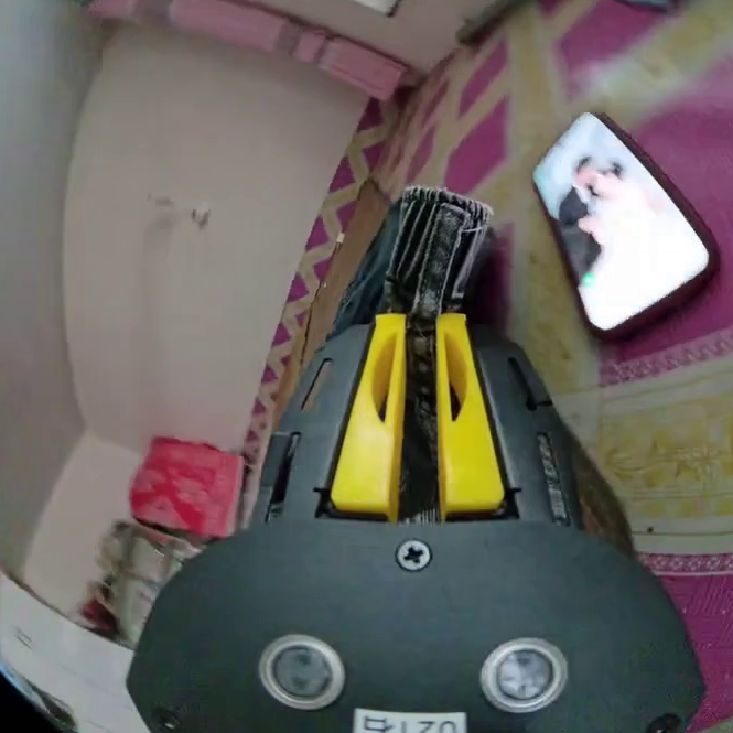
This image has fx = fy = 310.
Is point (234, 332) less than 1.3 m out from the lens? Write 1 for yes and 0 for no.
0

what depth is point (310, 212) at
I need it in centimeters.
around 227.5 cm

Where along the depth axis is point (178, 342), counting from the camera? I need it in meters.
around 2.815 m

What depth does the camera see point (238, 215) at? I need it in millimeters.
around 2220 mm

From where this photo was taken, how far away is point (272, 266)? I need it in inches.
around 98.6 in

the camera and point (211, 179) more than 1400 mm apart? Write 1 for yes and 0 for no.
1

